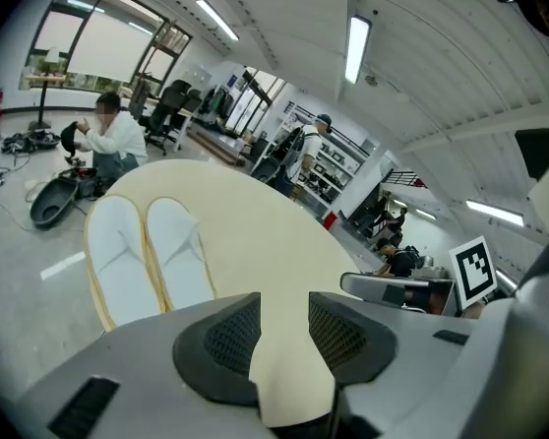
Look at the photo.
Not the pixel distance, the real one: how far is the slippers at (175,249) from the spot at pixel (205,254) (cm)? Reply in plain English.
A straight line from the slippers at (175,249) to the spot at pixel (205,254) would be 6.1 centimetres long.
The spot at pixel (193,303) nearer to the lens than the slippers at (175,249)?
yes
Distance of the spot at pixel (296,237) from the lens (cm)? Reply in plain English.
The camera depth at the spot at pixel (296,237) is 59.6 centimetres.
distance camera the spot at pixel (322,257)
(in cm) Reply in plain English.
Along the camera's viewing axis, the spot at pixel (322,257) is 58.2 centimetres out.
Checking: how far is the spot at pixel (373,263) from my camera right now (cm)? Reply in plain English.
In camera coordinates, the spot at pixel (373,263) has a depth of 367.4 centimetres.
Camera-to-spot at pixel (230,194) range (cm)? Reply in plain English.
Seen from the camera, the spot at pixel (230,194) lies at a depth of 56.7 centimetres.
What's the z-distance of the spot at pixel (333,201) from the camera (cm)? Reply in plain English.
From where the picture was taken, the spot at pixel (333,201) is about 322.9 centimetres away.
